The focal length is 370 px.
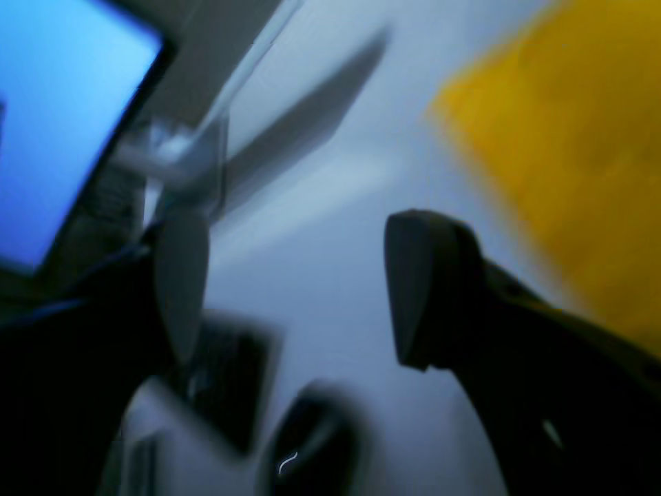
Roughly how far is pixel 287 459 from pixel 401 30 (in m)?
0.356

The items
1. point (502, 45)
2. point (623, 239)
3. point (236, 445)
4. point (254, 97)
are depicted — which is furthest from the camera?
point (254, 97)

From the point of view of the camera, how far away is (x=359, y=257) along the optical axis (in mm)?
301

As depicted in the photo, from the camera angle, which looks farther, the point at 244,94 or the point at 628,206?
the point at 244,94

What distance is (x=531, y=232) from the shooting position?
0.202 m

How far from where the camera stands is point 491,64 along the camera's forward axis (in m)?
0.250

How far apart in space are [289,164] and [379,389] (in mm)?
266

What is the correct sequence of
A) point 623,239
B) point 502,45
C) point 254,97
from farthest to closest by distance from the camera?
point 254,97 > point 502,45 > point 623,239

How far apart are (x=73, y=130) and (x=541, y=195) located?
46.5 cm

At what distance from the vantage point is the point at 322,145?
15.05 inches

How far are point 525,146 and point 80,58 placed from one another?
0.386m

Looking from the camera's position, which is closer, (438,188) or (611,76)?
(611,76)

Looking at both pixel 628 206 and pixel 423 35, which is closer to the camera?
pixel 628 206

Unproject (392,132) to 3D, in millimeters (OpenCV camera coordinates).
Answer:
(49, -93, 308)

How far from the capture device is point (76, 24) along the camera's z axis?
313mm

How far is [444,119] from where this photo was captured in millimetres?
269

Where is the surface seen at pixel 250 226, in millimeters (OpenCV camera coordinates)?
(-98, -25, 452)

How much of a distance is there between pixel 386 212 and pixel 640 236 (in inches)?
6.04

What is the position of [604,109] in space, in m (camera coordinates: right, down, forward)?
(0.133, -0.067, 0.191)

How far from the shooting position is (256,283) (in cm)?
41.1

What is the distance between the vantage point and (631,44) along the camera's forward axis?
0.189 meters

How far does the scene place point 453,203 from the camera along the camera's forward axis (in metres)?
0.245

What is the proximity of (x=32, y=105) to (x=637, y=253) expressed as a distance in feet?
1.698
